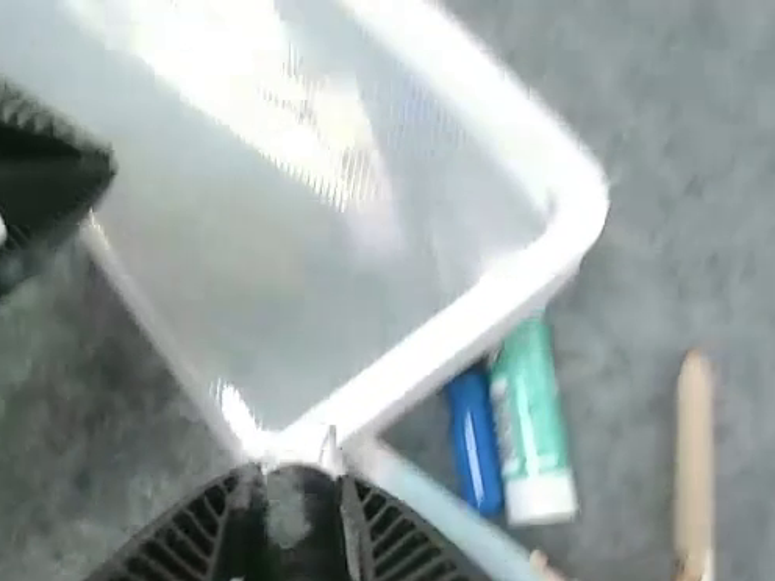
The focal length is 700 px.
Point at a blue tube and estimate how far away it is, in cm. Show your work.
Location: (471, 442)
Edges: (451, 447), (498, 441)
Apparent size = √((498 - 451)² + (447 - 441)²) = 47 px
Actual size ≈ 1.4 cm
Distance = focal length · actual size / apparent size = 700 · 1.4 / 47 = 20.9 cm
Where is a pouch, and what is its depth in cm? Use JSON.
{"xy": [455, 205], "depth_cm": 23.3}
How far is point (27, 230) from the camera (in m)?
0.16
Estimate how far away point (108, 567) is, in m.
0.10
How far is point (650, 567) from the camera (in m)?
0.22
